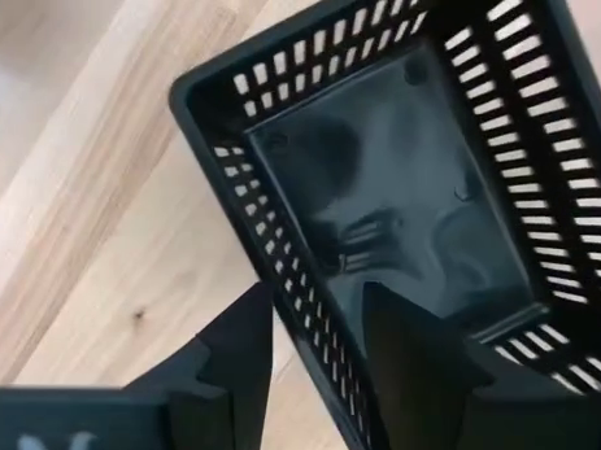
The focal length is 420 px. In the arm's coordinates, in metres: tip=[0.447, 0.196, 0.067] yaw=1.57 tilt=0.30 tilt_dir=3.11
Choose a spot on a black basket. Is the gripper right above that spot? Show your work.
Black basket: pixel (400, 131)
Where the gripper would land: (297, 269)
Gap right in the image ≈ 0.044 m
Gap up in the image ≈ 0.058 m
Image right, in the arm's axes = (cos(yaw), sin(yaw)) = (cos(1.57), sin(1.57)) = (0.001, 1.000)
Image up, in the arm's axes = (-sin(yaw), cos(yaw)) = (-1.000, 0.001)
Move = gap right · image right + gap up · image up = 0.044 · (0.001, 1.000) + 0.058 · (-1.000, 0.001) = (-0.058, 0.044) m
Target = tip + move = (0.447, 0.196) + (-0.058, 0.044) = (0.389, 0.240) m
Distance to move = √((-0.058)² + 0.044²) = 0.073 m
Lined up (within 0.02 m)? 0.073 ≥ 0.02, so no
